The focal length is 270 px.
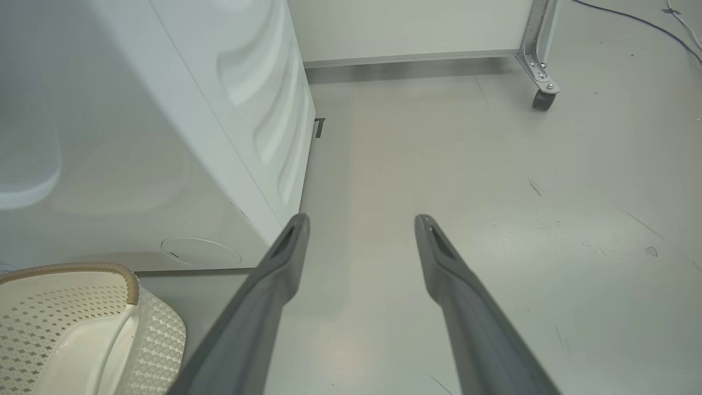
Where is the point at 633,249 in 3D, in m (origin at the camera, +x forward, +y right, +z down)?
(0.396, 0.437, 0.079)

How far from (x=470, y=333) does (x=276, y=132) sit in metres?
0.396

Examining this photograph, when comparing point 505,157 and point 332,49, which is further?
point 332,49

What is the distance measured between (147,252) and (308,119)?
0.396 m

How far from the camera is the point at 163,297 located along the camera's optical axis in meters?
0.436

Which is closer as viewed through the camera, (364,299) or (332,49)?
(364,299)

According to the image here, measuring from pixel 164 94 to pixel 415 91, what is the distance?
662 mm

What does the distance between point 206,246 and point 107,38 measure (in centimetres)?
26.8

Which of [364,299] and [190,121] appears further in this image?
[364,299]

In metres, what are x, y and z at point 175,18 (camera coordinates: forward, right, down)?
(0.204, -0.138, -0.142)

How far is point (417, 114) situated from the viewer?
0.668 m

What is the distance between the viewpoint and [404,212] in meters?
0.491

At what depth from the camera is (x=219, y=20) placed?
0.869 ft

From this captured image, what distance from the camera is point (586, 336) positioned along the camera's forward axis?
0.336 metres

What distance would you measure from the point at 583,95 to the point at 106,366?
3.287 ft

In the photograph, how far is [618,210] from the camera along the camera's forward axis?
0.440 metres

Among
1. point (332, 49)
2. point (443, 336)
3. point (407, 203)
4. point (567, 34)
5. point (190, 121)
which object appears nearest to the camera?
point (190, 121)

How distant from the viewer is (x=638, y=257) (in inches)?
15.27

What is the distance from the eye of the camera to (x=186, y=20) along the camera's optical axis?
21.8 cm

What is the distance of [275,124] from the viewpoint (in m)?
0.406

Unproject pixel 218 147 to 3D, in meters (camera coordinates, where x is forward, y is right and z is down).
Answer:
(0.258, -0.127, -0.049)

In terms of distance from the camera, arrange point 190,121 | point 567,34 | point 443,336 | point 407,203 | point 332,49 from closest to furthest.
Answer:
point 190,121
point 443,336
point 407,203
point 332,49
point 567,34

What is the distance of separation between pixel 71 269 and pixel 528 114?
0.876 m
